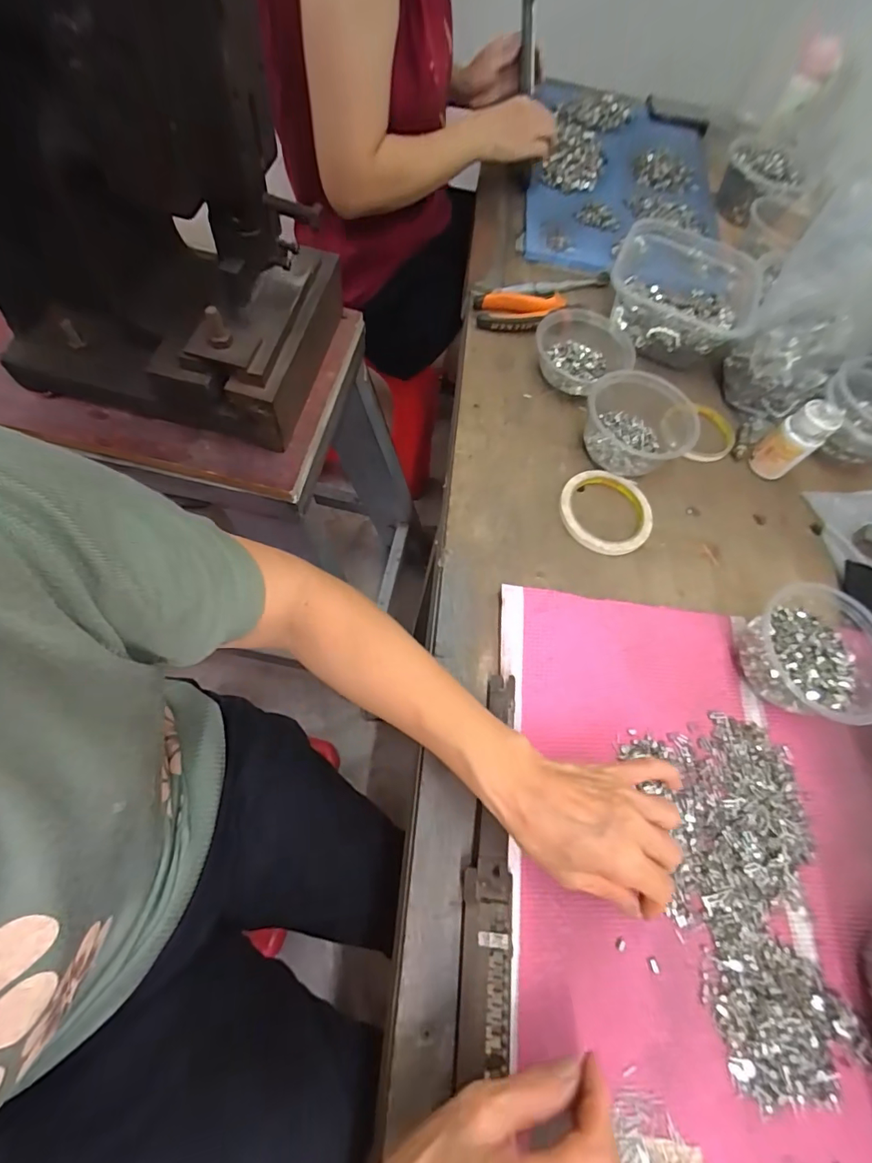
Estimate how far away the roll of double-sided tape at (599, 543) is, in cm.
49.6
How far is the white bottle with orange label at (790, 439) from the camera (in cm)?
52.5
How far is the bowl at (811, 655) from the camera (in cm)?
41.9
